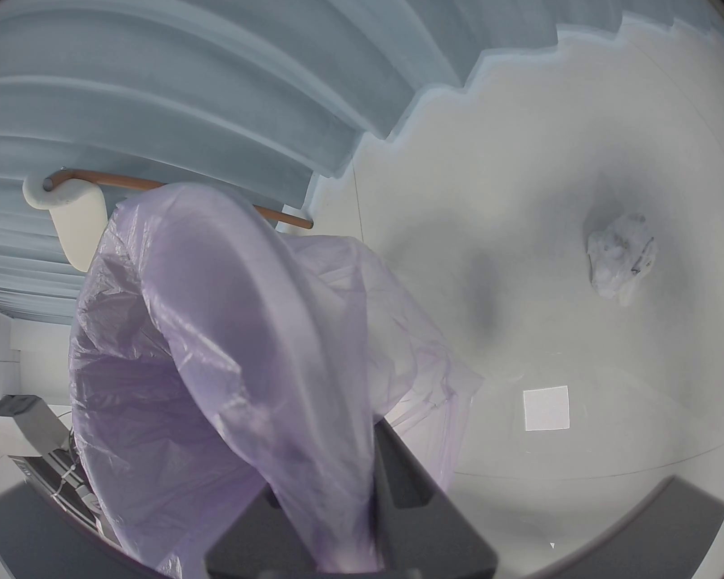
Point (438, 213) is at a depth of 437 mm.
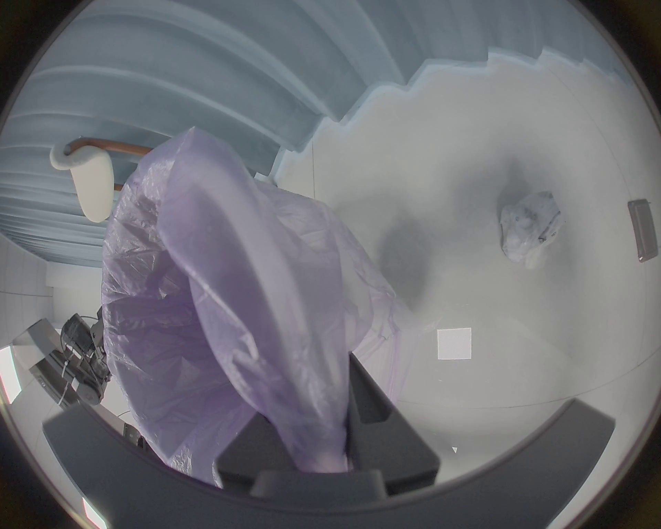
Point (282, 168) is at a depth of 638 mm.
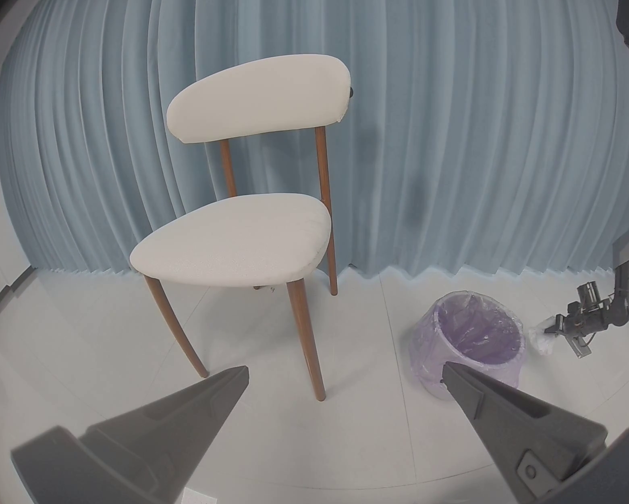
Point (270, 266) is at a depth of 278 mm.
